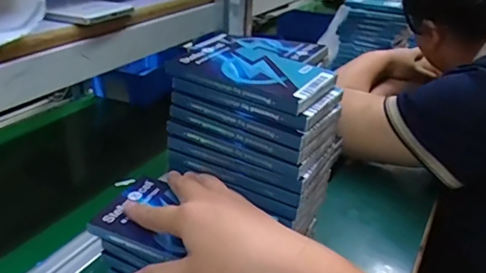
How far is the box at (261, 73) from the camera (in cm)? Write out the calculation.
Endpoints: (166, 64), (335, 77)
Actual size ~ 15.2 cm
Apparent size = sqrt((335 - 166)**2 + (77 - 64)**2) = 169 px
Focal length ~ 450 px
Depth = focal length * actual size / apparent size = 450 * 15.2 / 169 = 40.5 cm
